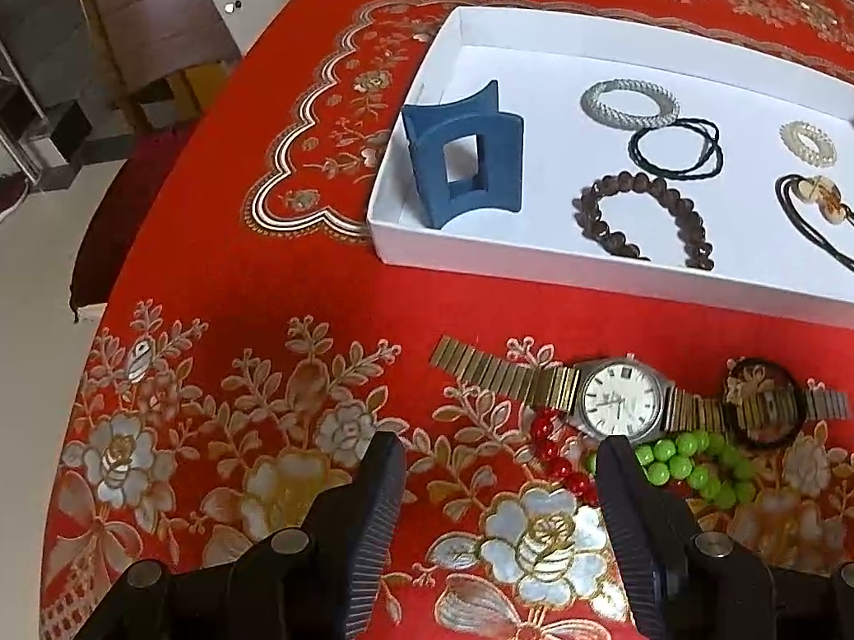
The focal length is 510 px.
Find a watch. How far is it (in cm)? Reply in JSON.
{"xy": [611, 397], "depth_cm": 19.7}
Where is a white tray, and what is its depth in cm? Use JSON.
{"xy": [538, 52], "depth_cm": 32.8}
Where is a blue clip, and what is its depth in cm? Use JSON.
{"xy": [429, 126], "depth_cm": 19.9}
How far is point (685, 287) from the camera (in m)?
0.218
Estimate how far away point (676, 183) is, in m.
0.266
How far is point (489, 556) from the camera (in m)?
0.182
